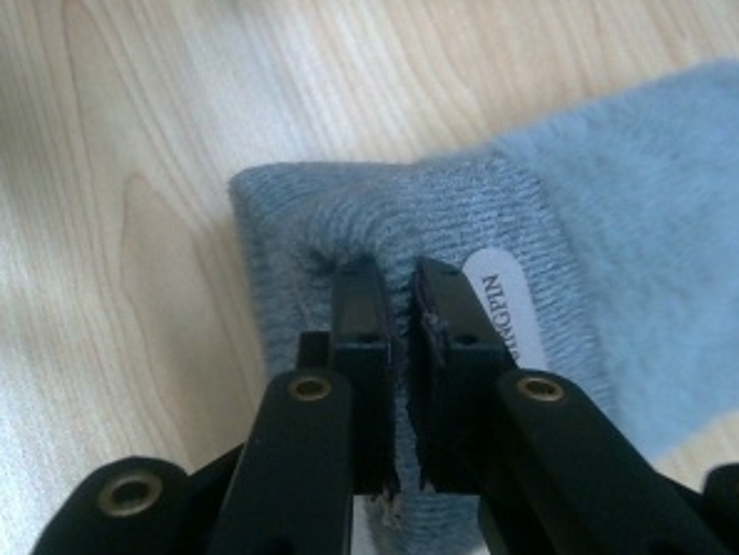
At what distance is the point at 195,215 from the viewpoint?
0.152 metres

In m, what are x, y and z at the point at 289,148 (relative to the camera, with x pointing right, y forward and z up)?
(-0.025, 0.171, 0.041)

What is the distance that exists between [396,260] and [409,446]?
33 mm

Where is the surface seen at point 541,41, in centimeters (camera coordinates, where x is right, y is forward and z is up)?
(7.4, 23.7, 10.2)

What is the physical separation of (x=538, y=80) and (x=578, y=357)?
147 mm

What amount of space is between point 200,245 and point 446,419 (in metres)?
0.098

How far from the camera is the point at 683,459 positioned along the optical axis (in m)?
0.210

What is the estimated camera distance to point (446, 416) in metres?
0.079

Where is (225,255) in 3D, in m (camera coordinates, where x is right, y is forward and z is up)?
(-0.042, 0.153, 0.006)

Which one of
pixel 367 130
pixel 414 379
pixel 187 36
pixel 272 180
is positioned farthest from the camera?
pixel 367 130

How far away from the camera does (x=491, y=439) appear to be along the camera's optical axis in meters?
0.077

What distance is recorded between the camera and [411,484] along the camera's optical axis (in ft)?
0.312

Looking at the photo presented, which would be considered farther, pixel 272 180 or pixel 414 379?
pixel 272 180

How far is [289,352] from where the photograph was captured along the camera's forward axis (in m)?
0.125

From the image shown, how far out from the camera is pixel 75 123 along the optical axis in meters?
0.144

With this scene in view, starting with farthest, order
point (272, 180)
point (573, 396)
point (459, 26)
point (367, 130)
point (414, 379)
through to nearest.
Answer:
point (459, 26), point (367, 130), point (272, 180), point (414, 379), point (573, 396)

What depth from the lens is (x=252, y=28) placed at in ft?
0.578

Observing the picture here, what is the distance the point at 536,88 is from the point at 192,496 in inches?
8.53

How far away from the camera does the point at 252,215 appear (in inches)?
4.90

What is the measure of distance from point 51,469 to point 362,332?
0.094 meters

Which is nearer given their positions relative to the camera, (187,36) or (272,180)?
(272,180)

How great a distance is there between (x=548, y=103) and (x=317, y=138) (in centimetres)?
10.9

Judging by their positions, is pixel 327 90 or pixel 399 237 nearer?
pixel 399 237
